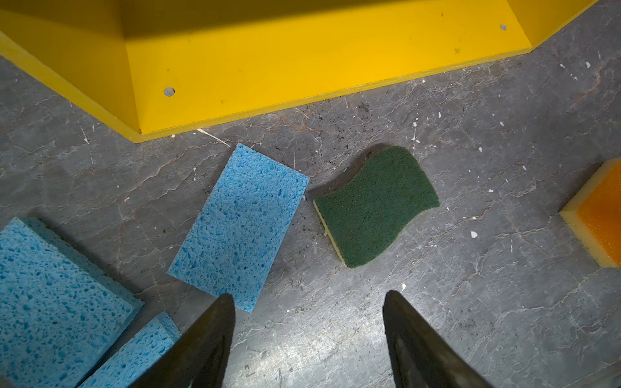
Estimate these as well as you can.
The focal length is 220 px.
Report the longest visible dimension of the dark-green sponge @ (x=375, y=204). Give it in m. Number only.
0.115

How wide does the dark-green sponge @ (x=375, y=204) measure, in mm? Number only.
80

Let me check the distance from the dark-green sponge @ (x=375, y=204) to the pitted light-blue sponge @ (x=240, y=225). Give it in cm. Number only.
12.5

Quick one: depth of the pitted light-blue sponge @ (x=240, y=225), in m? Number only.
0.192

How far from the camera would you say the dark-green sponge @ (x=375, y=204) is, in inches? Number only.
8.0

